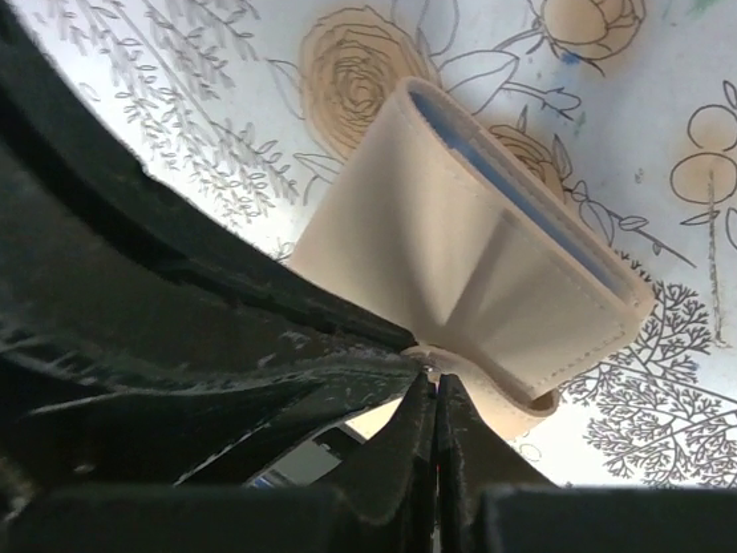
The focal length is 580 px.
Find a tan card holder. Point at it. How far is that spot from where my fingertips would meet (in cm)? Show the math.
Where the fingertips would meet: at (438, 387), depth ≈ 14.9 cm
Tan card holder: at (441, 242), depth ≈ 13.2 cm
Forward = object depth − fingertip depth = 13.2 − 14.9 = -1.7 cm
Right of the fingertips ≈ 0.1 cm
Down from the fingertips ≈ -3.5 cm
Total distance = √(forward² + right² + down²) = √((-1.7)² + 0.1² + (-3.5)²) = 3.9 cm
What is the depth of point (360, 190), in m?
0.14
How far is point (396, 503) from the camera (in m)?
0.07
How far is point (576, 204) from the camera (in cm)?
13.1
